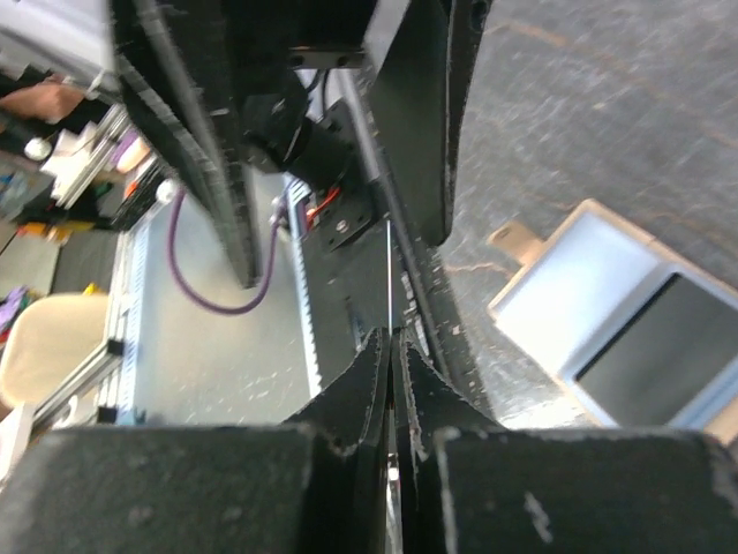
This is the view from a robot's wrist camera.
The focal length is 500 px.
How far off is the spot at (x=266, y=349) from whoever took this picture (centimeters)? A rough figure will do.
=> 52 centimeters
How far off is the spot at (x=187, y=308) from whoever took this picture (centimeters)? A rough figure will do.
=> 68 centimeters
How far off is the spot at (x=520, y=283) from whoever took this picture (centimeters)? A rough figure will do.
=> 33 centimeters
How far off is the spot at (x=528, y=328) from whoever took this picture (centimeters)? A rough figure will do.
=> 31 centimeters
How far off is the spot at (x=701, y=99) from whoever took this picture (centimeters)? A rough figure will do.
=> 30 centimeters
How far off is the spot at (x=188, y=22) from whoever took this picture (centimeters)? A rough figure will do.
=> 12 centimeters
